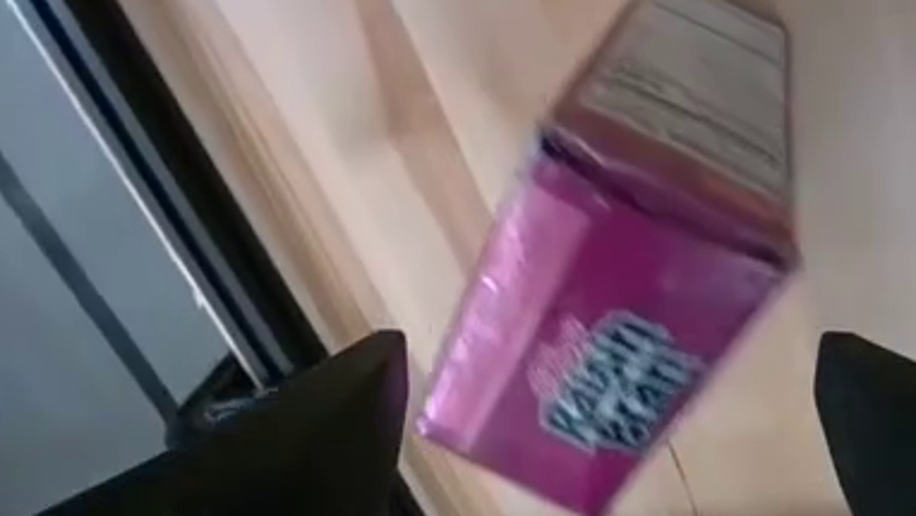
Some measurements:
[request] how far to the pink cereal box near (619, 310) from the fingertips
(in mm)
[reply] Approximately 13 mm
